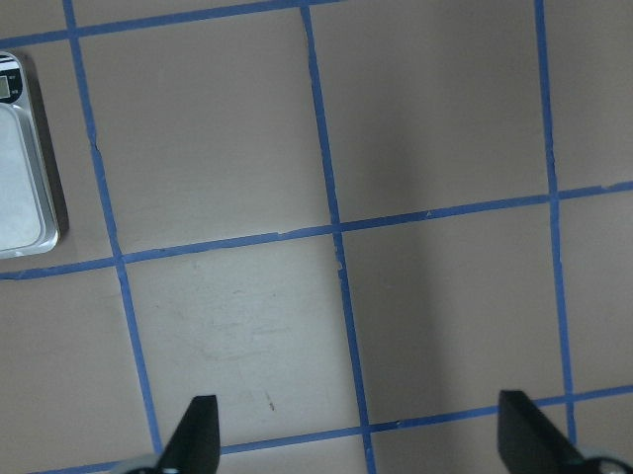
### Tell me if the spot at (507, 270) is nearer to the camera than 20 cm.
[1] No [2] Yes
1

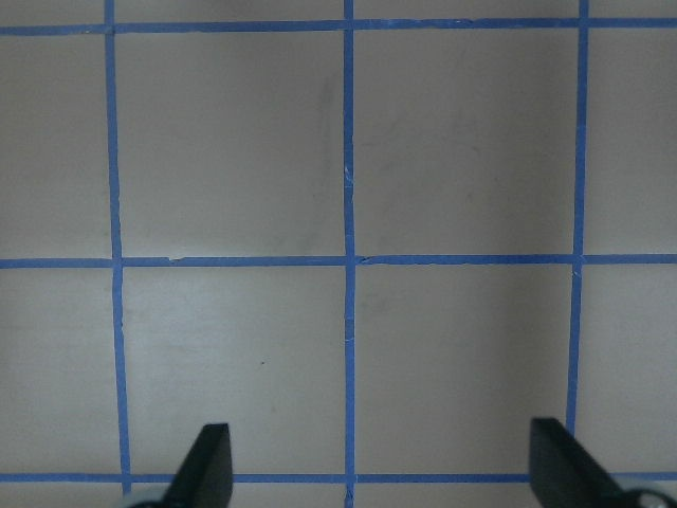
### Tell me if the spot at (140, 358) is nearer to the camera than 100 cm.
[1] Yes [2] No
1

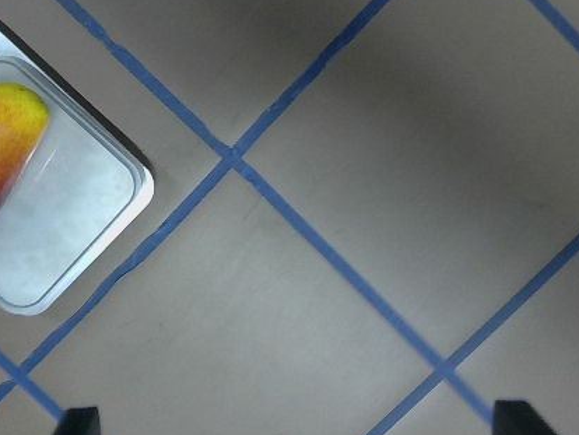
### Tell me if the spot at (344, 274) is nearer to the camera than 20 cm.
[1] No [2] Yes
1

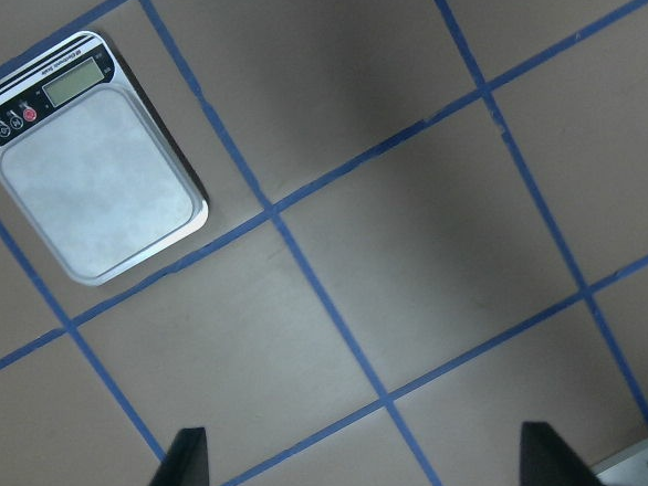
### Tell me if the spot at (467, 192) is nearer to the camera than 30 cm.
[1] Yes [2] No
2

